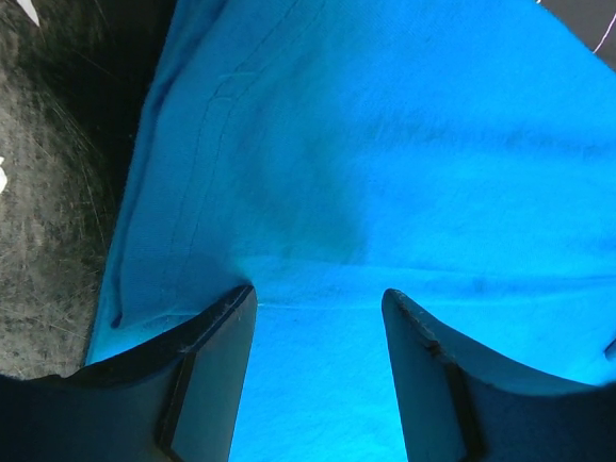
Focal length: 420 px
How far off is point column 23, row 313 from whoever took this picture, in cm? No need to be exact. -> Around 12 cm.
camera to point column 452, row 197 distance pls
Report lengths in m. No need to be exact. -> Around 0.17 m.
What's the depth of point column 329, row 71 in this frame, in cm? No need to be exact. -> Around 12 cm.
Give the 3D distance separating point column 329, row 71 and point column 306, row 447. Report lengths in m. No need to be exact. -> Around 0.19 m.
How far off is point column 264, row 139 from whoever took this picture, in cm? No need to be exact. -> Around 12 cm.
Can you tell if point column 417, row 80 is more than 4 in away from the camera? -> Yes.
